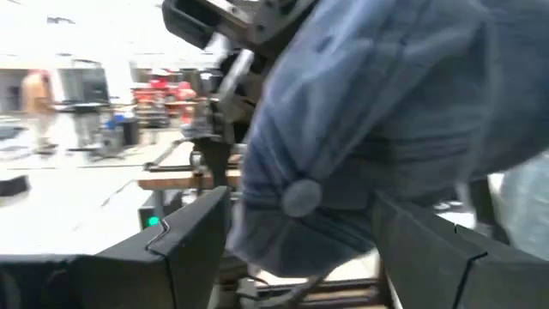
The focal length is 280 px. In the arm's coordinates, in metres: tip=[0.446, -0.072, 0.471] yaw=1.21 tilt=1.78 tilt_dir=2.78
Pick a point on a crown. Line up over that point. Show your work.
Crown: at (369, 112)
Going straight down, the gripper lands at: (301, 205)
Gap right in the picture ≈ 0.025 m
Gap up in the picture ≈ 0.002 m
Picture right, in the arm's axes = (cos(yaw), sin(yaw)) = (cos(1.21), sin(1.21)) = (0.353, 0.936)
Picture up, in the arm's axes = (-sin(yaw), cos(yaw)) = (-0.936, 0.353)
Move = gap right × picture right + gap up × picture up = 0.025 × (0.353, 0.936) + 0.002 × (-0.936, 0.353) = (0.007, 0.024) m
Target = tip + move = (0.446, -0.072) + (0.007, 0.024) = (0.453, -0.048) m
Length of the move = √(0.007² + 0.024²) = 0.025 m
Lined up before the move (within 0.02 m)? 0.025 ≥ 0.02, so no
